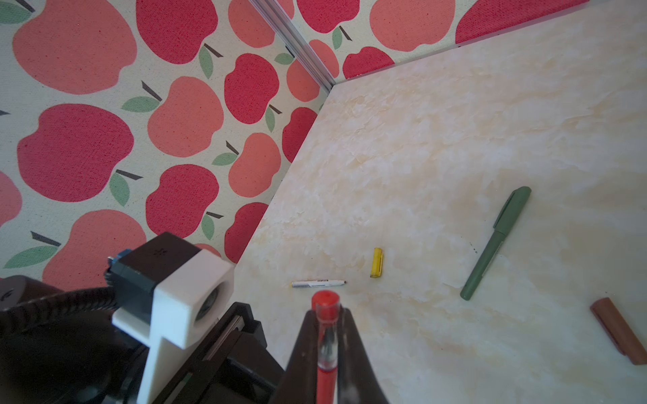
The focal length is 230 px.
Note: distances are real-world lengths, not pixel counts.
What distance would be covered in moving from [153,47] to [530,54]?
0.713m

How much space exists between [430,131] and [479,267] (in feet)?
0.755

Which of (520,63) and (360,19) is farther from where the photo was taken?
(360,19)

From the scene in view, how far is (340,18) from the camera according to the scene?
566 millimetres

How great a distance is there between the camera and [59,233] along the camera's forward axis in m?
0.450

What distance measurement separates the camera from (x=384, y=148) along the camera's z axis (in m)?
0.452

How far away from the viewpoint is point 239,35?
0.601m

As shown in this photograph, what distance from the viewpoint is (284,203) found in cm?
60.4

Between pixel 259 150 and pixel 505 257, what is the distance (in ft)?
2.016

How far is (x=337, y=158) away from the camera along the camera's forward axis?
543mm

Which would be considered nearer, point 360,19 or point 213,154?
point 360,19

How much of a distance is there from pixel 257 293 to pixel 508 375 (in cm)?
43.9

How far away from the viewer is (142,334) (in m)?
0.100

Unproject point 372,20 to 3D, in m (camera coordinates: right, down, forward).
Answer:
(0.112, -0.383, 0.531)

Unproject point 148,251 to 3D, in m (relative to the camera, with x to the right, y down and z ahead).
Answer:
(-0.080, 0.024, 0.102)

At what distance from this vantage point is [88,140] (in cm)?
45.3

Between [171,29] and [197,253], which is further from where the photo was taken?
[171,29]

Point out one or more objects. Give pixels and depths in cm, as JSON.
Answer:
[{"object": "yellow cap", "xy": [377, 262], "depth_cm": 33.9}, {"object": "dark green pen", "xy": [495, 244], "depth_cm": 25.5}]
